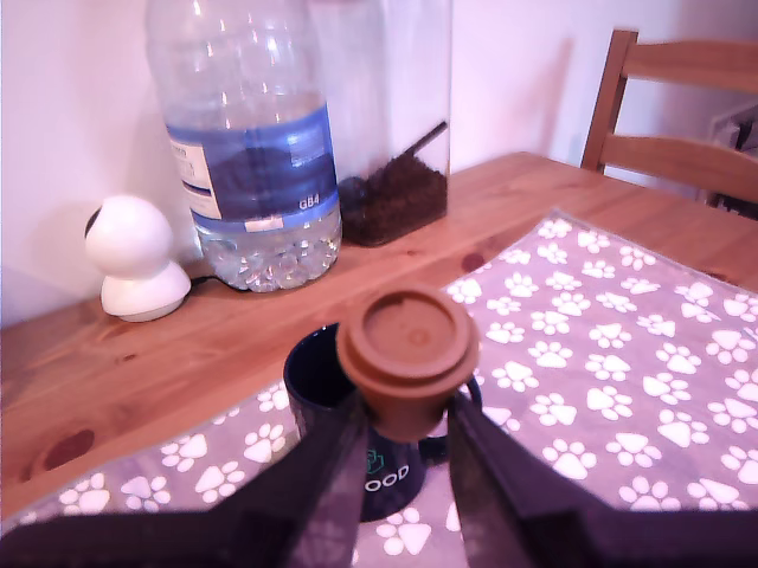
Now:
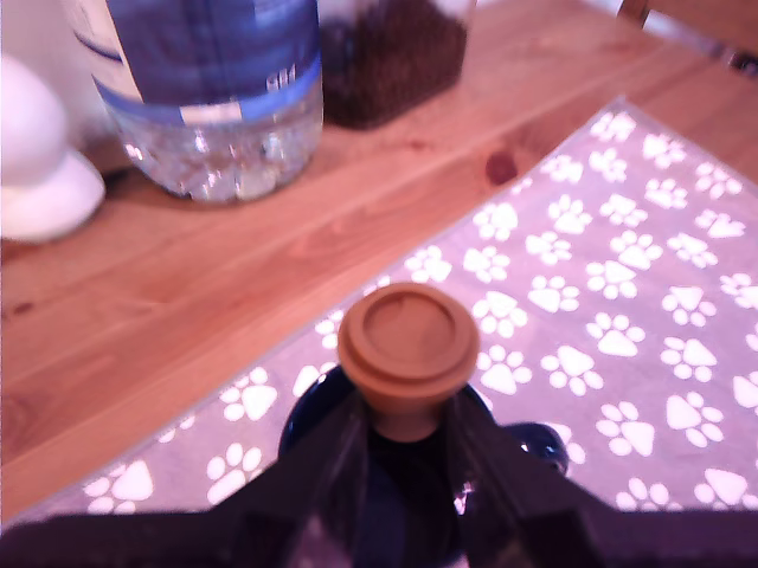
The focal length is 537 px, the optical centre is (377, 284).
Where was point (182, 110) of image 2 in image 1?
[246, 222]
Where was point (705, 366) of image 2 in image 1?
[621, 371]
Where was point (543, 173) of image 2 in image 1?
[500, 260]
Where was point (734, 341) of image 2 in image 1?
[646, 355]
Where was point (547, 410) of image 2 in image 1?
[494, 400]
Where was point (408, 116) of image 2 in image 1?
[406, 236]
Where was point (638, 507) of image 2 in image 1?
[560, 456]
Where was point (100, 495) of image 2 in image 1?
[170, 454]
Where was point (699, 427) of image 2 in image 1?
[612, 408]
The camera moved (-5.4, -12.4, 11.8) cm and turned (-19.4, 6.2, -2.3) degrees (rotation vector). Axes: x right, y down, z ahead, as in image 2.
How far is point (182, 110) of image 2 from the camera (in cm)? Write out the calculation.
Match in image 1: (246, 222)
Lens distortion: small
With the camera's turn undone = (246, 222) rotated by (19.4, -6.2, 2.3) degrees = (171, 8)
Parallax in y = 8 - 110 = -102 px
Pixels from centre = 8 - 284 = -276 px
Depth = (focal length * move down - pixels from centre * move ahead) / parallax = (537 * (-12.4) - (-276) * 11.8) / (-102) = (-6658.8 - (-3256.8)) / (-102) = -3402 / (-102) = 33.4 cm
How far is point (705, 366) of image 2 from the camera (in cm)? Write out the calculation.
Match in image 1: (621, 371)
Lens distortion: small
With the camera's turn undone = (621, 371) rotated by (19.4, -6.2, 2.3) degrees = (554, 196)
Parallax in y = 196 - 366 = -170 px
Pixels from centre = 196 - 284 = -88 px
Depth = (focal length * move down - pixels from centre * move ahead) / parallax = (537 * (-12.4) - (-88) * 11.8) / (-170) = (-6658.8 - (-1038.4)) / (-170) = -5620.4 / (-170) = 33.1 cm
